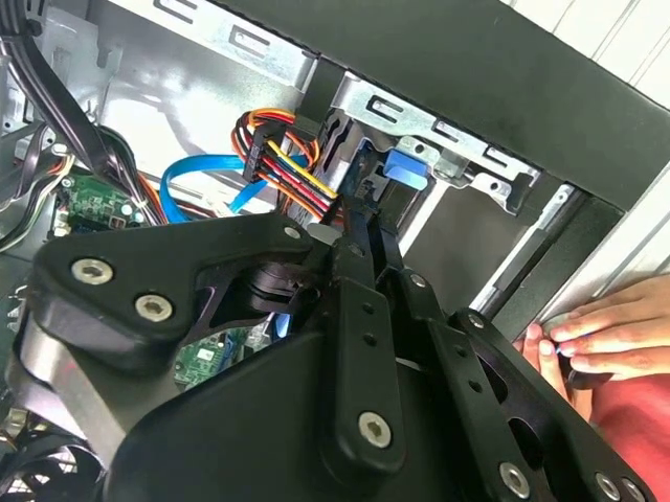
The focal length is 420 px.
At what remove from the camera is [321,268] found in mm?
117

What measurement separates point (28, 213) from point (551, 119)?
337 mm

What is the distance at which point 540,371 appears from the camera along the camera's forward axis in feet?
1.36

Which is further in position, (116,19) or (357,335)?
(116,19)

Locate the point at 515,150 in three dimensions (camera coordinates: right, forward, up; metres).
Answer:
(0.063, 0.143, 0.034)

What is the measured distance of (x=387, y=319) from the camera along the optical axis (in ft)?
0.30

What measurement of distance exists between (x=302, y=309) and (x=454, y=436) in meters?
0.05

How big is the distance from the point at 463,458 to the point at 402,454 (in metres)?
0.01

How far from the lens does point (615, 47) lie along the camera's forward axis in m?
0.30

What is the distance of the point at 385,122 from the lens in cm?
14.0

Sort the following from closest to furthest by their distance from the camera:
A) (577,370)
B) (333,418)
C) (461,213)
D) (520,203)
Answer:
(333,418) → (520,203) → (461,213) → (577,370)

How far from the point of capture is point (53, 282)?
0.06 m

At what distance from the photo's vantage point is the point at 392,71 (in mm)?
128

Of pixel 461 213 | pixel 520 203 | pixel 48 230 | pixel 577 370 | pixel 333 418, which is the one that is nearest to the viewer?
pixel 333 418

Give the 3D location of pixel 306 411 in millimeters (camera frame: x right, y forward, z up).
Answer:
(-4, 69, -27)

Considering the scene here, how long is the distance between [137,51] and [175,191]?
0.329 ft

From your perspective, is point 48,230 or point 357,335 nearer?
point 357,335

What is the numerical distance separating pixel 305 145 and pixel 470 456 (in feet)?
0.58

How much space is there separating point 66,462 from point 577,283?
490 mm

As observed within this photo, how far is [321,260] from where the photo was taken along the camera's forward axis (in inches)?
4.68

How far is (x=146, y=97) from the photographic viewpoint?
0.937 ft

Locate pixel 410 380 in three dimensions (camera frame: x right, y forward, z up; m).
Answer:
(0.016, 0.087, -0.027)

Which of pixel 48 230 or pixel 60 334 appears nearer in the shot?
pixel 60 334
